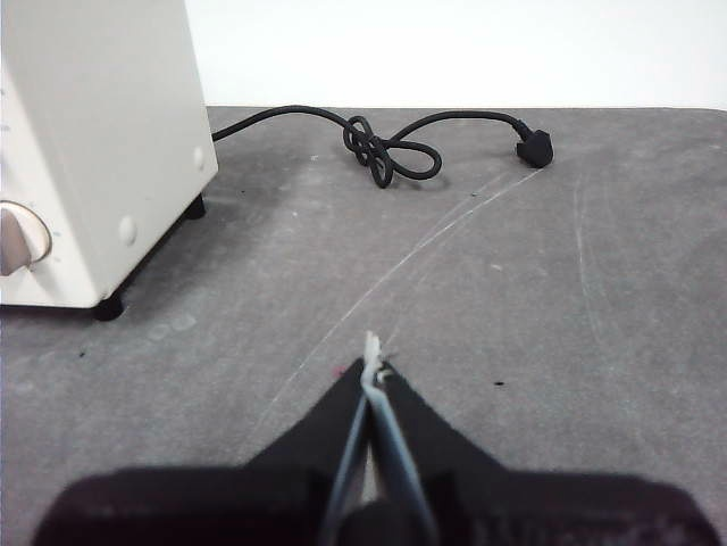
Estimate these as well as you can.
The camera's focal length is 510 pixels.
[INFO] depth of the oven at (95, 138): 284 millimetres
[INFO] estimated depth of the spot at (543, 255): 391 millimetres
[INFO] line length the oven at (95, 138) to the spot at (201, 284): 120 millimetres
